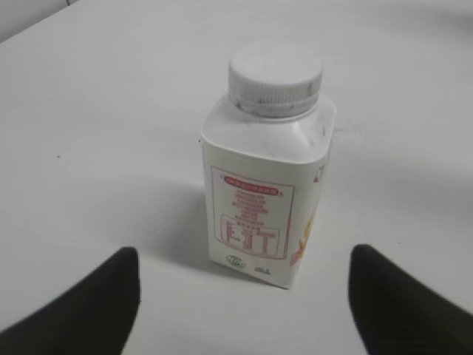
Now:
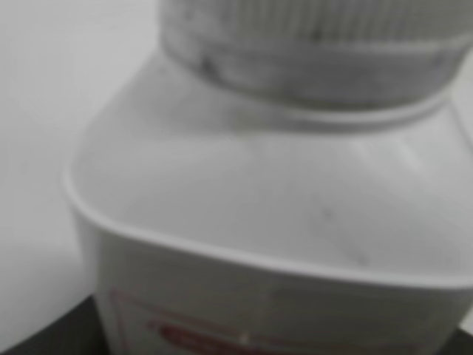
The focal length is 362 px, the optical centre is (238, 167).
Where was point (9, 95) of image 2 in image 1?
[126, 85]
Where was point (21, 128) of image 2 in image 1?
[133, 105]
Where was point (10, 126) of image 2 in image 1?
[127, 104]
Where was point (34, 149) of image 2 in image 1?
[140, 118]
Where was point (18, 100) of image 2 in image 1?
[131, 88]
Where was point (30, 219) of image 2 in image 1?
[139, 155]
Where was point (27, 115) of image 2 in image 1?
[137, 97]
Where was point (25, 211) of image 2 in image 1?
[136, 151]
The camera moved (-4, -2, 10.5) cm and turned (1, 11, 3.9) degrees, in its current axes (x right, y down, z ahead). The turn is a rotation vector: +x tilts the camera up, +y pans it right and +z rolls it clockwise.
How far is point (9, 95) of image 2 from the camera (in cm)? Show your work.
Same point in image 1: (126, 85)
Lens distortion: small
Corrected for the turn = (126, 85) rotated by (-1, -11, -3.9) degrees = (39, 96)
Disparity in x = 39 - 9 = 30 px
Pixels from centre = 39 - 238 = -199 px
Depth = (focal length * move right - pixels from centre * move ahead) / disparity = (362 * (-4) - (-199) * 10.5) / 30 = (-1448 - (-2089.5)) / 30 = 641.5 / 30 = 21.4 cm
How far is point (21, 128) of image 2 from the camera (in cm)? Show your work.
Same point in image 1: (133, 105)
Lens distortion: small
Corrected for the turn = (133, 105) rotated by (-1, -11, -3.9) degrees = (48, 117)
Disparity in x = 48 - 21 = 27 px
Pixels from centre = 48 - 238 = -190 px
Depth = (focal length * move right - pixels from centre * move ahead) / disparity = (362 * (-4) - (-190) * 10.5) / 27 = (-1448 - (-1995)) / 27 = 547 / 27 = 20.3 cm
